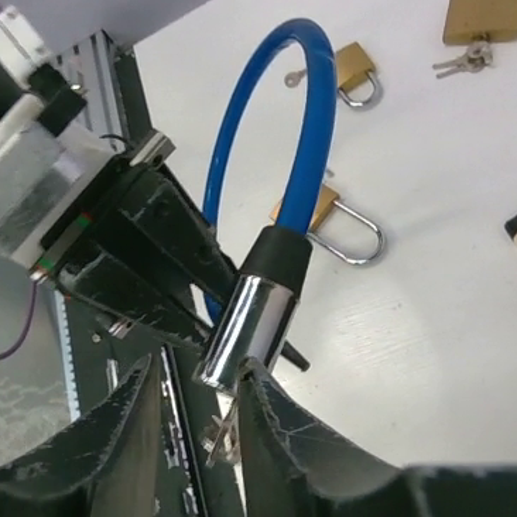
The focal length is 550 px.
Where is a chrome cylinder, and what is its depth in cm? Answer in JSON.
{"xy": [252, 329], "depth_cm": 17.9}
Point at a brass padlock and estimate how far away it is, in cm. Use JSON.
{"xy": [486, 13], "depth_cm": 51.9}
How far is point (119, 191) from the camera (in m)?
0.217
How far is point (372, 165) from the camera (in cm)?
54.2
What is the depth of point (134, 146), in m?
0.228
